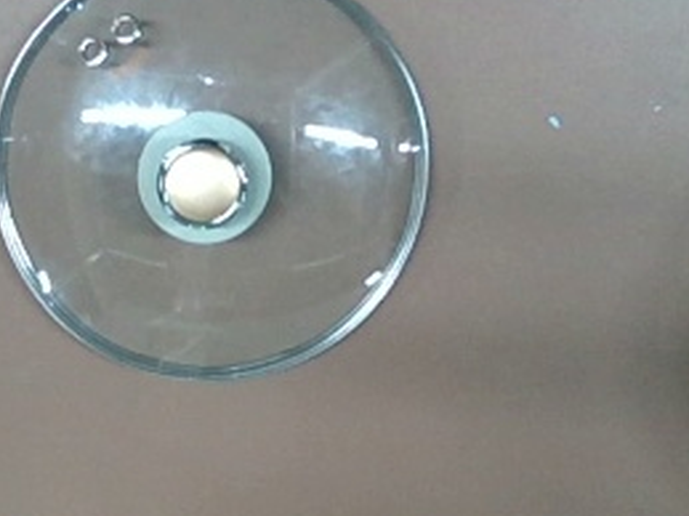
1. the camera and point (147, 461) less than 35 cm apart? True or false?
False.
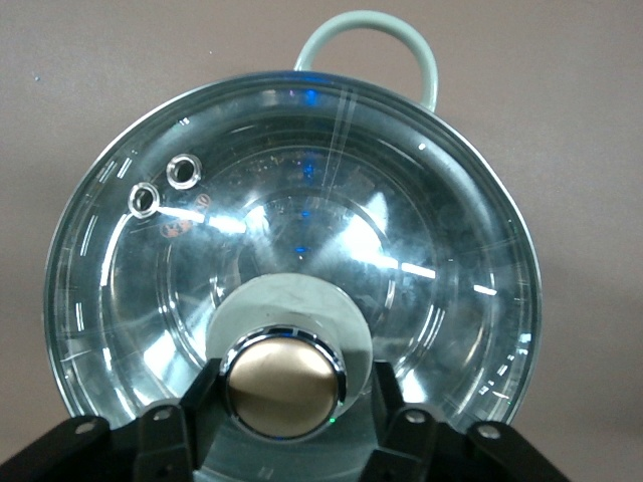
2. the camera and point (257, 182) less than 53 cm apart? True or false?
True.
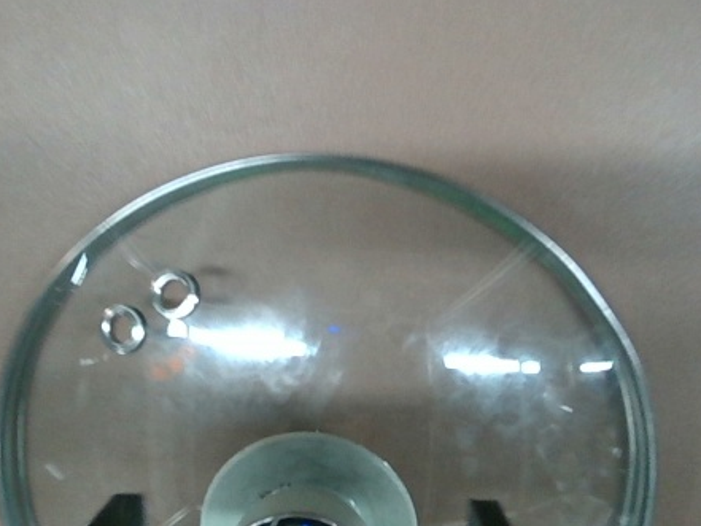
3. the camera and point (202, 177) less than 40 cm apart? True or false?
True.
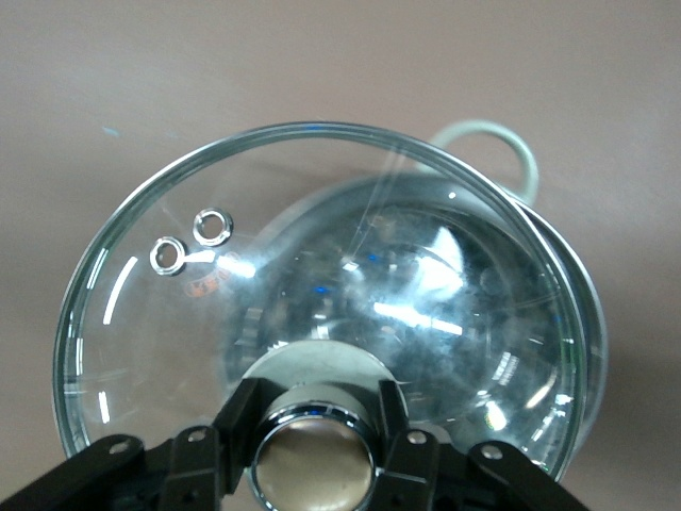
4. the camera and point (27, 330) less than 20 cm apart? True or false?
False.
